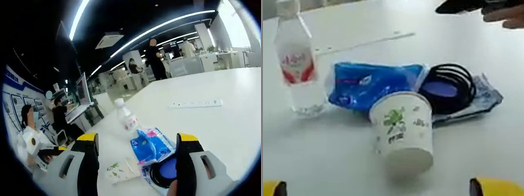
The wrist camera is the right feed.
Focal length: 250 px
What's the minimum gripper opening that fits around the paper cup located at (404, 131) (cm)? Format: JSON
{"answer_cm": 6.1}
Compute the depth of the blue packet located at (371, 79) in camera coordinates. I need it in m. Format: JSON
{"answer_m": 0.352}
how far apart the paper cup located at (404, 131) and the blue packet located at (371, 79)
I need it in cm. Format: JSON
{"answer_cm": 12.8}
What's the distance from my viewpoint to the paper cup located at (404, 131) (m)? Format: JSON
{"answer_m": 0.238}
